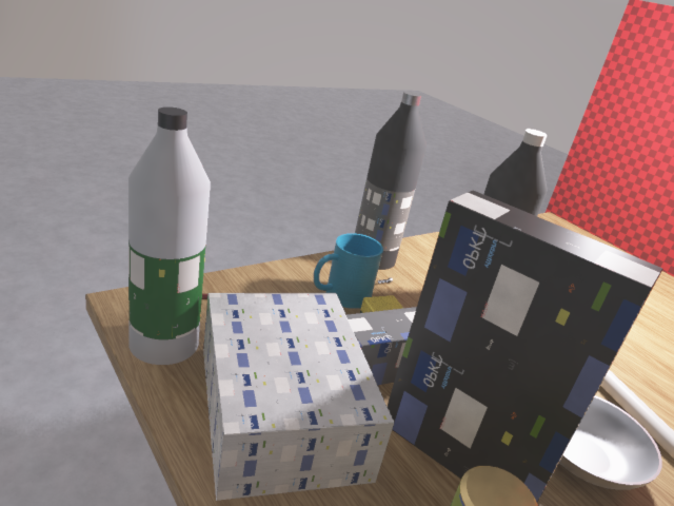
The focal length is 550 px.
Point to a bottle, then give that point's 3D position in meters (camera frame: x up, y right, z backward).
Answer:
(393, 178), at (0.124, 0.094, -0.917)

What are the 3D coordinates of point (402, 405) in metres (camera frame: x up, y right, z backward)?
(-0.178, 0.077, -0.639)

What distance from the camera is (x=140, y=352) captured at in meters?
0.68

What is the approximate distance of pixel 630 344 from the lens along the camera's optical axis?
3.064 feet

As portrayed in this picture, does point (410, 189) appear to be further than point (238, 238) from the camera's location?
No

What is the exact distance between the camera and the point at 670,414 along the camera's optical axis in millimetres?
785

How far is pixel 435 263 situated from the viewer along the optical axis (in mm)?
557

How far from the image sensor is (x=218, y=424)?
535 millimetres

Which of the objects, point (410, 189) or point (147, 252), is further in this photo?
point (410, 189)

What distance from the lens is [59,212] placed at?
2.54 m

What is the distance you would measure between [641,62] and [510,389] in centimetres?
99.3

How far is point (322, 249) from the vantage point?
8.799ft

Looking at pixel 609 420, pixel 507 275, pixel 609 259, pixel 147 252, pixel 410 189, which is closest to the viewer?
pixel 609 259

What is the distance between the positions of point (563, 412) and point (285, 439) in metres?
0.26

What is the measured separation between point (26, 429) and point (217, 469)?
122.2 centimetres

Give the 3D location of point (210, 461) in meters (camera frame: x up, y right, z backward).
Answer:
(-0.219, -0.134, -0.578)

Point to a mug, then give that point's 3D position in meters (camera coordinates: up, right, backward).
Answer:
(351, 269), at (-0.025, 0.022, -0.843)

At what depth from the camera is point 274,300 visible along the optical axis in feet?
2.28

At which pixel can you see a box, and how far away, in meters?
(512,338), 0.527 meters

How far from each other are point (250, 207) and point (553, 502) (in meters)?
2.50
